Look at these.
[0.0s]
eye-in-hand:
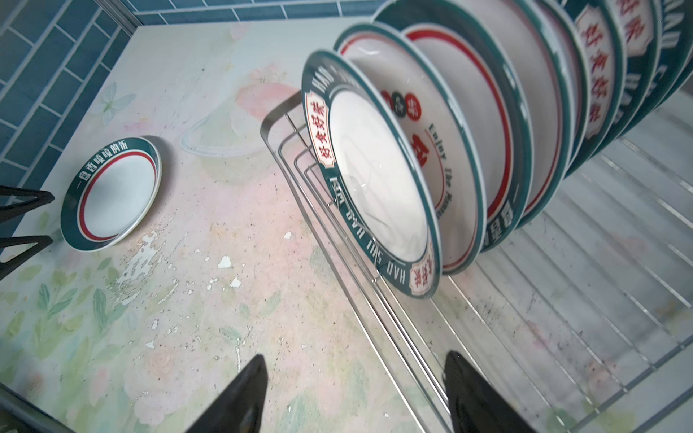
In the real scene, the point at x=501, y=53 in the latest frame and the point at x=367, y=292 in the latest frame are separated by 24 cm, point to point.
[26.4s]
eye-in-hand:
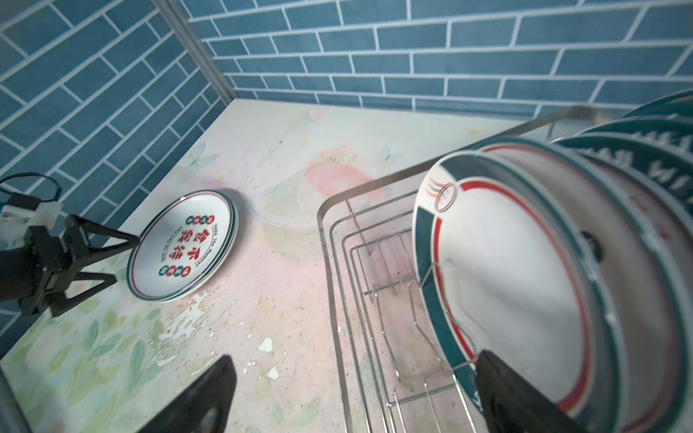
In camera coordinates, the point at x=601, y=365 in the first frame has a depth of 23 cm.
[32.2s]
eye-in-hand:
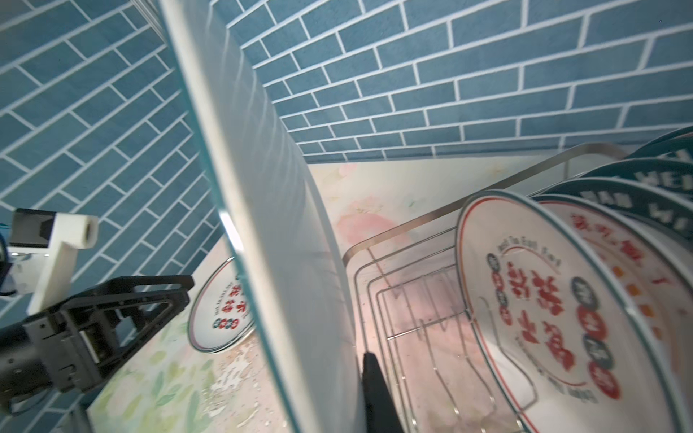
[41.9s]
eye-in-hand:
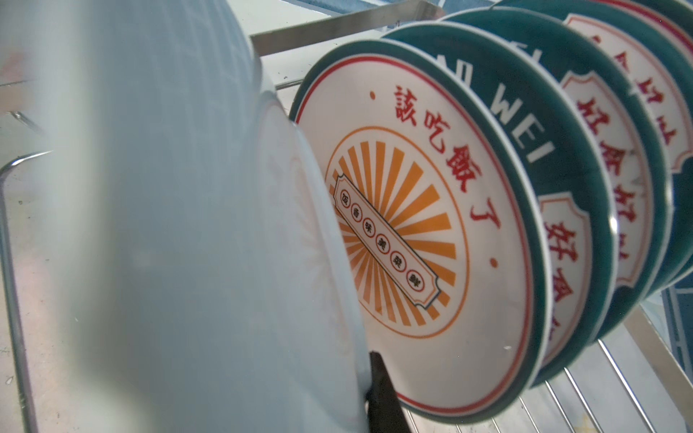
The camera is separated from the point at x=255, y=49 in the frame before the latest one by 54 cm.
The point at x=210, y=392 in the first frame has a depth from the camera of 30 cm.
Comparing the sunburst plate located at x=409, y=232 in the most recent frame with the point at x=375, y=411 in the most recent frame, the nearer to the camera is the point at x=375, y=411 in the most recent frame.
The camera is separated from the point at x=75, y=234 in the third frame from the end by 29 cm.
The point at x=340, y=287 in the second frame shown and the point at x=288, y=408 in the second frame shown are 15 cm apart.
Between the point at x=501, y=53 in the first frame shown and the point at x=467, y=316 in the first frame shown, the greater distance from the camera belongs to the point at x=467, y=316 in the first frame shown.
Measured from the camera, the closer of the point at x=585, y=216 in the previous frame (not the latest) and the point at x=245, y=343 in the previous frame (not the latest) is the point at x=585, y=216 in the previous frame (not the latest).
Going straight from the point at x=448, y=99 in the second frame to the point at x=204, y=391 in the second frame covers 53 cm.
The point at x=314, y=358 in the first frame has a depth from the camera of 29 cm.
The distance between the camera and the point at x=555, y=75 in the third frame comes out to 35 cm.
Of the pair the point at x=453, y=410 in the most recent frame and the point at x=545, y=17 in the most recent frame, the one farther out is the point at x=453, y=410 in the most recent frame.
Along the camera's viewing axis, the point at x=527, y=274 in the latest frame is 8 cm out.
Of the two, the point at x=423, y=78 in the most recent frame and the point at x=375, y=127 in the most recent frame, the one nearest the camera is the point at x=423, y=78 in the most recent frame.
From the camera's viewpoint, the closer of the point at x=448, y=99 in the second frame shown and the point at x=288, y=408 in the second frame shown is the point at x=288, y=408 in the second frame shown.
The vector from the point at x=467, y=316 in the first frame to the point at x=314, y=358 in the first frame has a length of 18 cm.
